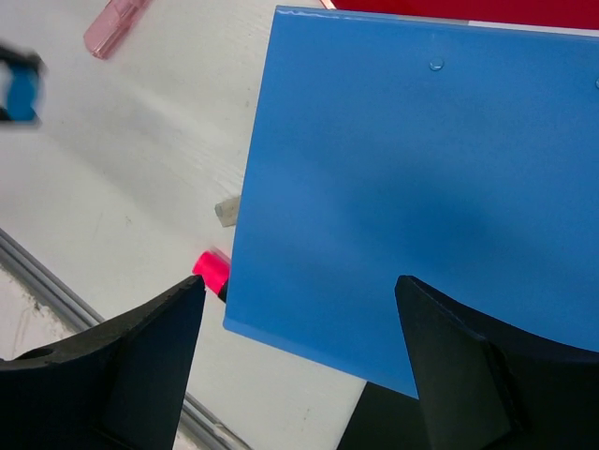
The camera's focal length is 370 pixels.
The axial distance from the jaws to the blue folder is 106 millimeters.
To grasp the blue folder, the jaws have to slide right.
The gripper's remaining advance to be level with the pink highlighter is 269 millimeters.
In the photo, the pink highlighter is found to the left of the gripper.
